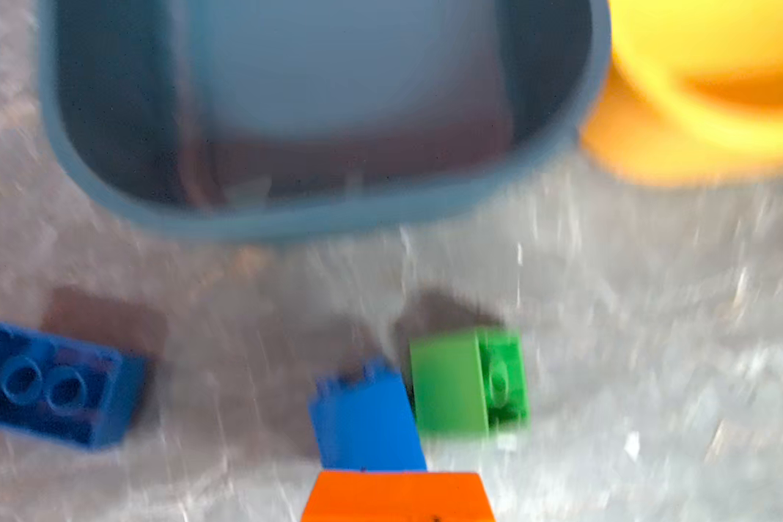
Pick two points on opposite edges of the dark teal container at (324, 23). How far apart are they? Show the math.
True size ≈ 16.2 cm
Opposite edges: (40, 42), (609, 42)
Size in the image = 609 - 40 = 569 px
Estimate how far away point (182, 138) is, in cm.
20.0
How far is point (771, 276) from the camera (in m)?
0.201
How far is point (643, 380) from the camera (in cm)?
19.4
